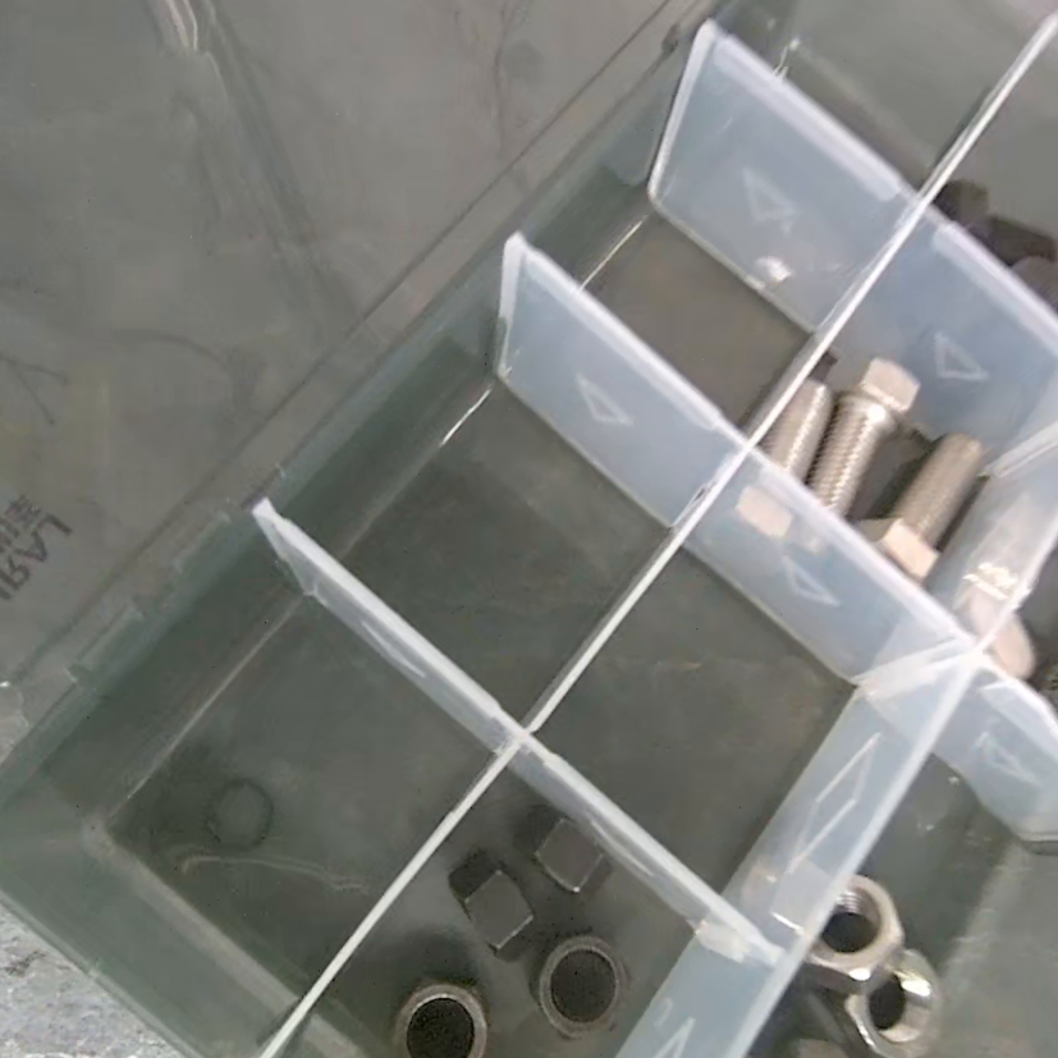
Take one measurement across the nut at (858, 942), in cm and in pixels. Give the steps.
Real size ≈ 2.5 cm
Edge pixels: (834, 990), (885, 890)
Size in the image = √((885 - 834)² + (990 - 890)²) = 112 px
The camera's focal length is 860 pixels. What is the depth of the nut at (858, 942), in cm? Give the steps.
Distance from the camera = focal length × real size / size in the image = 860 × 2.5 / 112 = 19.2 cm
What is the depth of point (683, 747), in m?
0.221
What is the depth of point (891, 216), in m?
0.201
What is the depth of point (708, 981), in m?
0.187
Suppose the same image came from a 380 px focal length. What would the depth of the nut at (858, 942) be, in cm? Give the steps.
Distance from the camera = focal length × real size / size in the image = 380 × 2.5 / 112 = 8.5 cm
